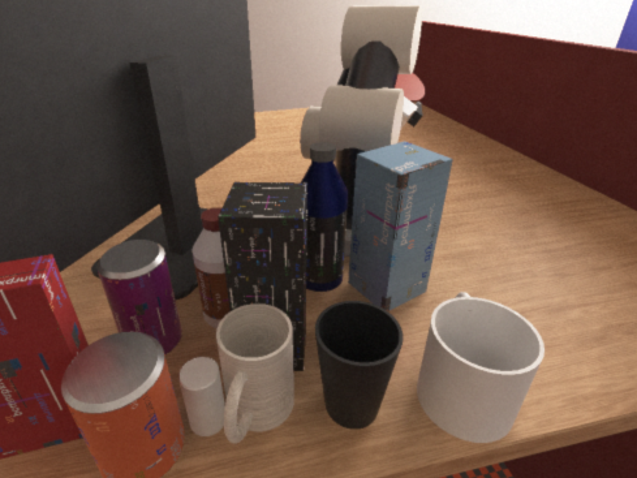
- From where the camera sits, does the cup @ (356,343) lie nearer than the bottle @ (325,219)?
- Yes
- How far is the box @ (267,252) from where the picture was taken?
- 34.4 centimeters
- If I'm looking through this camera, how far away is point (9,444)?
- 33.0 centimeters
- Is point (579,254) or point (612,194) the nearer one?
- Point (579,254)
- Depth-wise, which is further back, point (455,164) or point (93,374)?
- Point (455,164)
